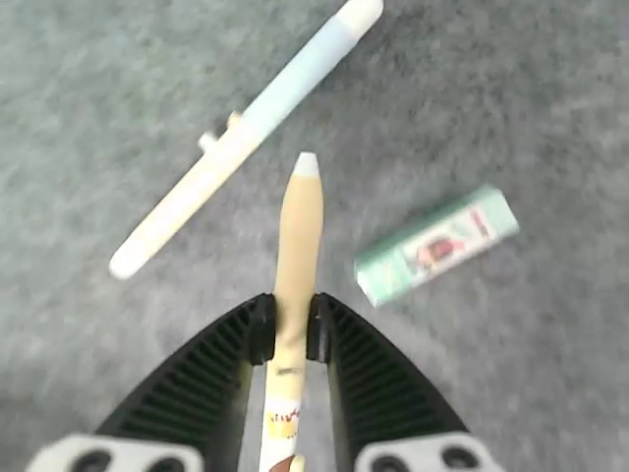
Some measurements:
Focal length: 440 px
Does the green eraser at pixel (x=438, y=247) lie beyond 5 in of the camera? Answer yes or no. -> Yes
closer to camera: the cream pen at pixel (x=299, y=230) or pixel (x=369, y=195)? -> cream pen at pixel (x=299, y=230)
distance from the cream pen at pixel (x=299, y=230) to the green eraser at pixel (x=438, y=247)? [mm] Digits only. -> 68
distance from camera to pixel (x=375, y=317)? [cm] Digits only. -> 18.8
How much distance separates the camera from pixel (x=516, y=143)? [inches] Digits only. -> 6.6
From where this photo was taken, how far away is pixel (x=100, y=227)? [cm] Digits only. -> 18.7
